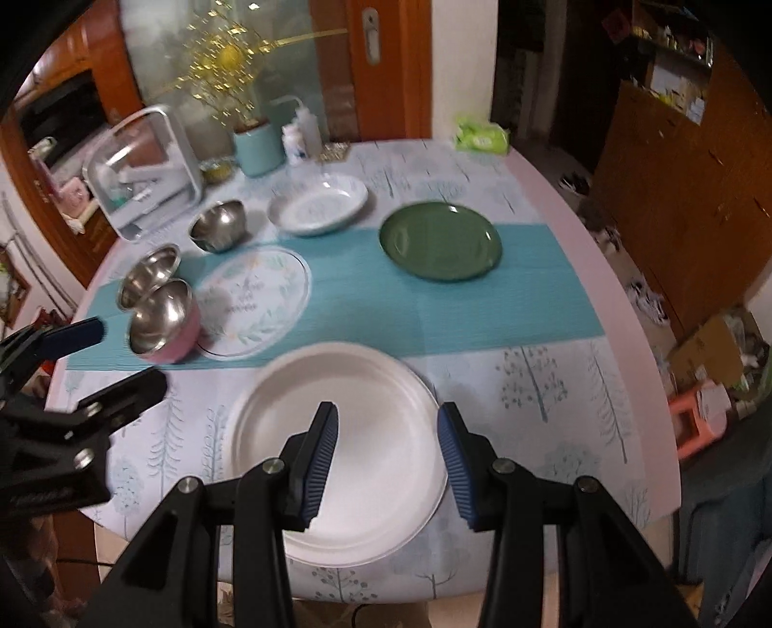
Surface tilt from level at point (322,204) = 2°
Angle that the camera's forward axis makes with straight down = 36°
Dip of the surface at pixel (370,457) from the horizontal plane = 2°
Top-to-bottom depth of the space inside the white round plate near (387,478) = 0.02 m
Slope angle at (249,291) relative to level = 0°
